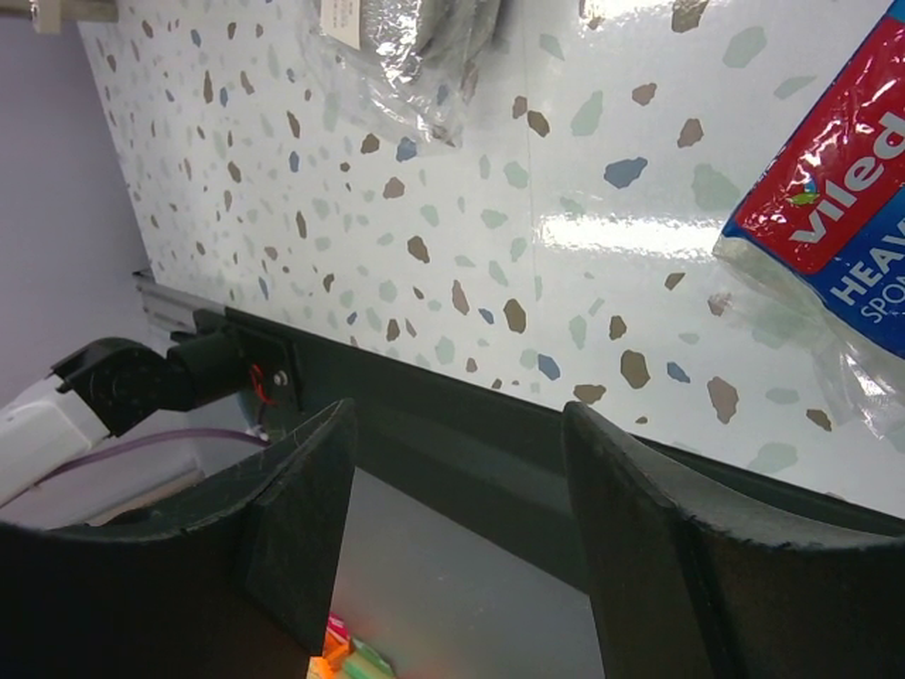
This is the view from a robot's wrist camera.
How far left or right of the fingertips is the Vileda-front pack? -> 3.4 in to the right
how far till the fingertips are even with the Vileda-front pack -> around 1.0 in
